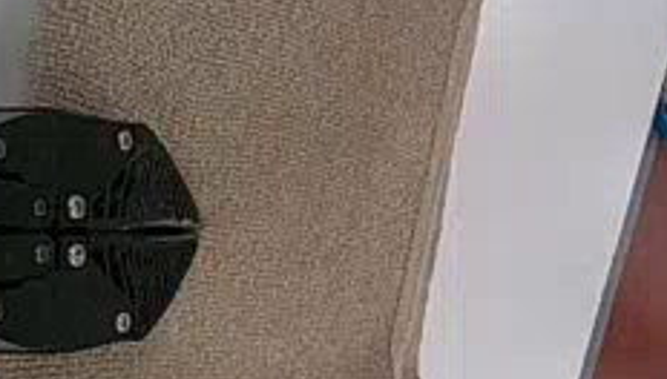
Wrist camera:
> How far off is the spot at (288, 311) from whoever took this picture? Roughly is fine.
About 235 mm.
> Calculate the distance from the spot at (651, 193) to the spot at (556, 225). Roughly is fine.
About 1905 mm.
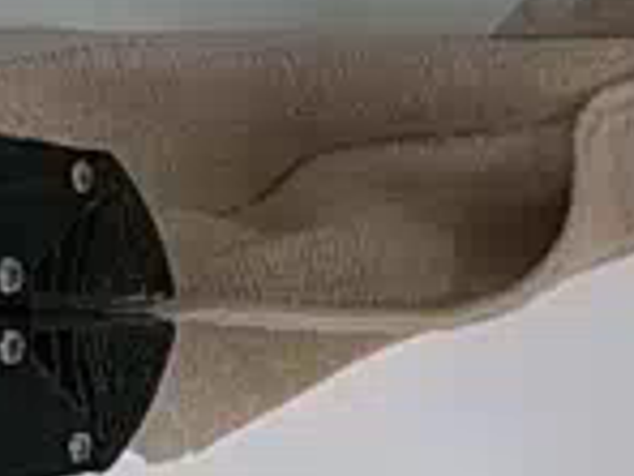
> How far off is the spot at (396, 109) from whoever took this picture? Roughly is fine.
About 281 mm.
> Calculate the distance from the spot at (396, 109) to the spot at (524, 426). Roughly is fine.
About 182 mm.
